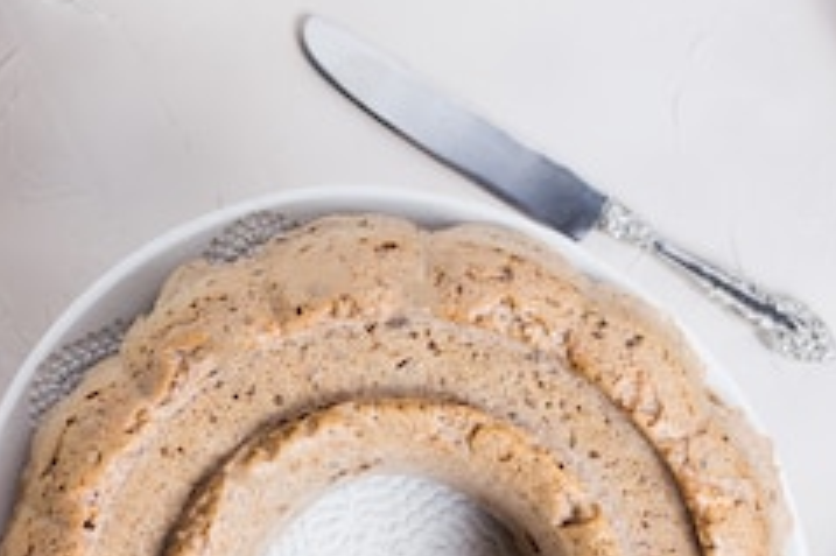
How far does the camera sit from the ornate knife handle? In cm, please.

111.9cm

Depth estimate for the silver knife, please. In cm, please.

111.4cm

How far back from the lens is the spot at <512, 68>? In cm, please.

113.4cm

What is the direct line distance between the ornate knife handle near <729, 288> and the silver knife near <540, 180>? In cm, please.

7.3cm

Let me know how far beyond the spot at <631, 463> the spot at <379, 103> sits along the viewing direction. In cm, please.

19.1cm

Please determine how far apart the spot at <704, 187> and the spot at <512, 68> are. In cm, please.

7.6cm

Is the spot at <704, 187> more distant from the camera than 200cm? Reply YES or NO.

NO

